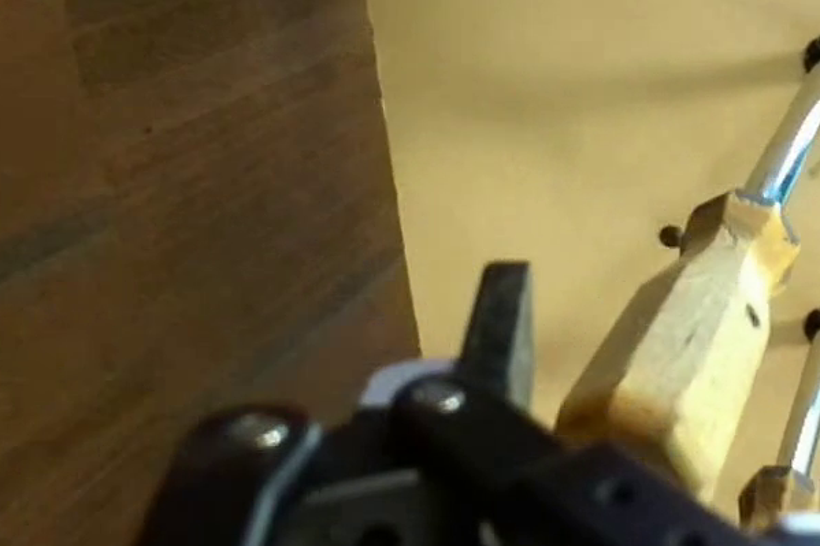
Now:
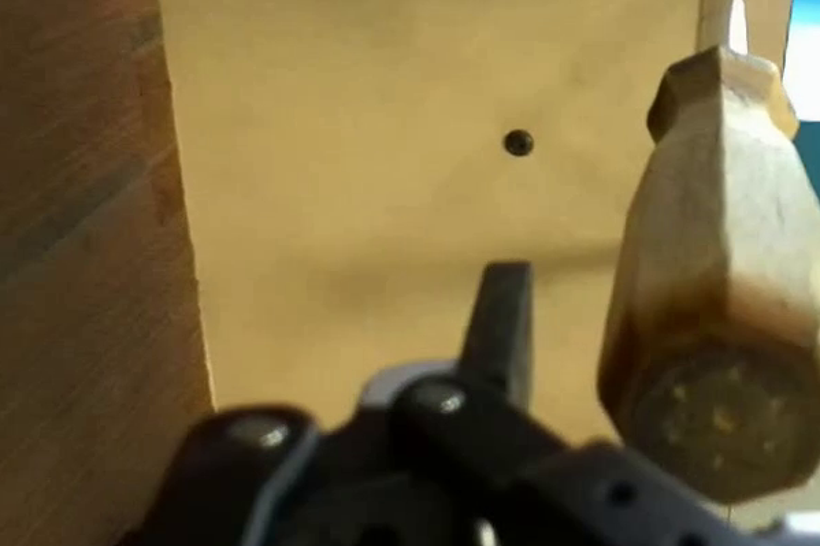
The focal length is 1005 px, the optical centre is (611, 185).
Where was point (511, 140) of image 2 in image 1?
[665, 234]
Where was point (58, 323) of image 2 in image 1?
[346, 377]
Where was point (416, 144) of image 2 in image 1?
[587, 239]
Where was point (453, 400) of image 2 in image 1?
on the gripper
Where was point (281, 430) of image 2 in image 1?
on the gripper
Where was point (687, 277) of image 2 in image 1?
[595, 389]
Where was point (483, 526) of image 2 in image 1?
on the gripper
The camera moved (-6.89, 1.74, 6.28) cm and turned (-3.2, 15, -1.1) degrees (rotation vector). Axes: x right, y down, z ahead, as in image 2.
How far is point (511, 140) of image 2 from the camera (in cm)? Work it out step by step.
Match in image 1: (665, 234)
Lens distortion: small
Without the rotation = (665, 234) rotated by (3.2, -15, 1.1) degrees = (398, 176)
Parallax in x = 398 - 511 = -113 px
Pixels from centre = 398 - 611 = -213 px
Depth = (focal length · move right - pixels from centre · move ahead) / parallax = (1005 · (-6.89) - (-213) · 6.28) / (-113) = (-6924.45 - (-1337.64)) / (-113) = -5586.81 / (-113) = 49.4 cm
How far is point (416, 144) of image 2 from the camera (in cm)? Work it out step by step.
Match in image 1: (587, 239)
Lens distortion: small
Without the rotation = (587, 239) rotated by (3.2, -15, 1.1) degrees = (315, 180)
Parallax in x = 315 - 416 = -101 px
Pixels from centre = 315 - 611 = -296 px
Depth = (focal length · move right - pixels from centre · move ahead) / parallax = (1005 · (-6.89) - (-296) · 6.28) / (-101) = (-6924.45 - (-1858.88)) / (-101) = -5065.57 / (-101) = 50.2 cm
